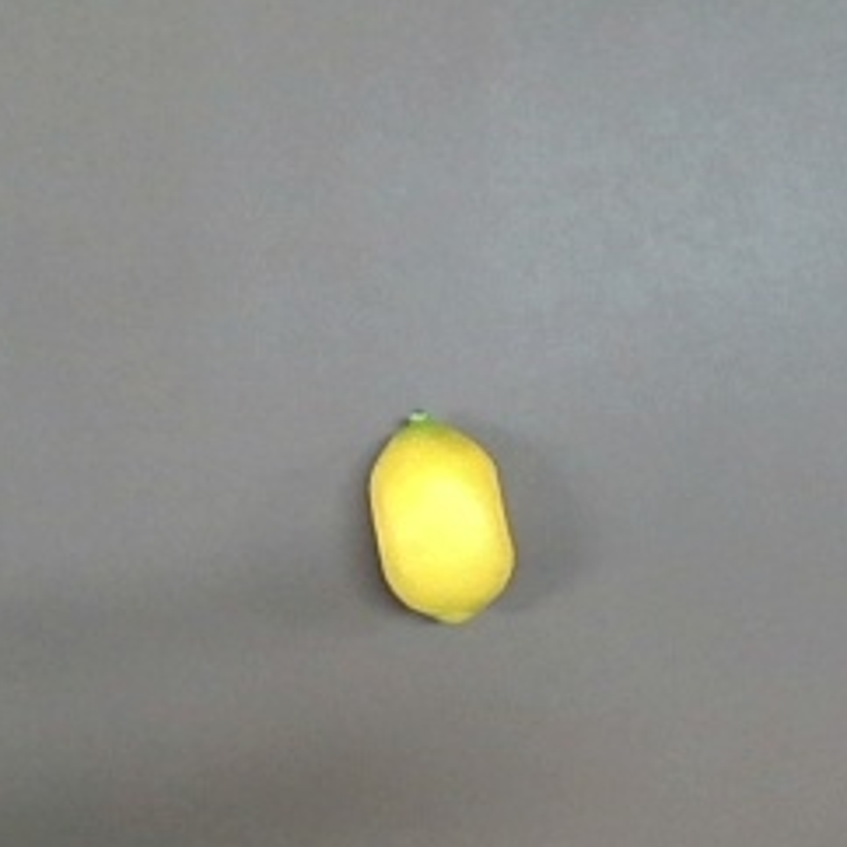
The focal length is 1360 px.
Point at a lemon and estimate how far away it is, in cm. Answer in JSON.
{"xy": [435, 491], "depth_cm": 57.0}
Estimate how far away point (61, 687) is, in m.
0.636
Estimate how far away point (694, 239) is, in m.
0.609
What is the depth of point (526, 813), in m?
0.652
